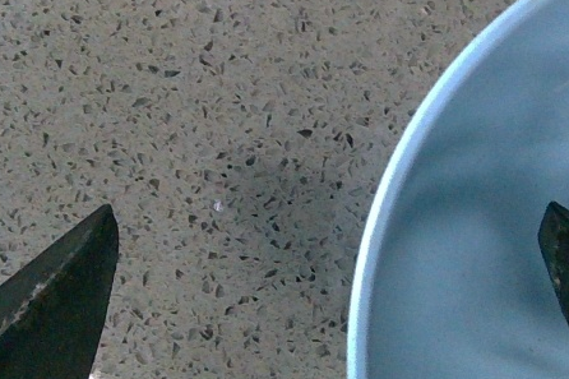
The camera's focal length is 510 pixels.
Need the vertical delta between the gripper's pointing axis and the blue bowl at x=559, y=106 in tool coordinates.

up by 1.3 cm

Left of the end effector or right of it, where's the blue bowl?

right

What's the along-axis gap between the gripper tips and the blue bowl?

approximately 2.3 cm

